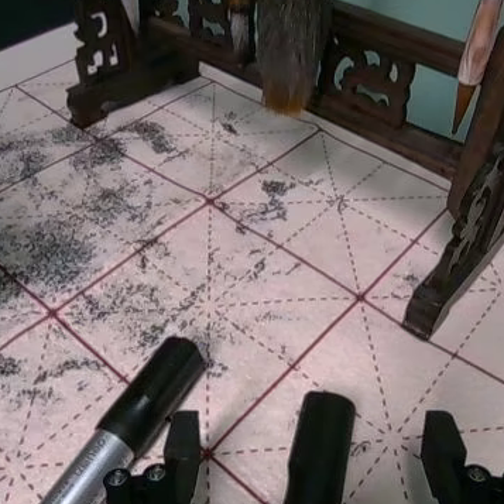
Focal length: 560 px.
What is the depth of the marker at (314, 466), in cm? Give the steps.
Real size ≈ 2.0 cm
Edge pixels: (288, 462), (346, 471)
Apparent size = √((346 − 288)² + (471 − 462)²) = 59 px
Depth = focal length × real size ÷ apparent size = 560 × 2.0 ÷ 59 = 19.0 cm
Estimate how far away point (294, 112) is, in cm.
26.7
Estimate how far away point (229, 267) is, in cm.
27.3
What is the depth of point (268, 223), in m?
0.296
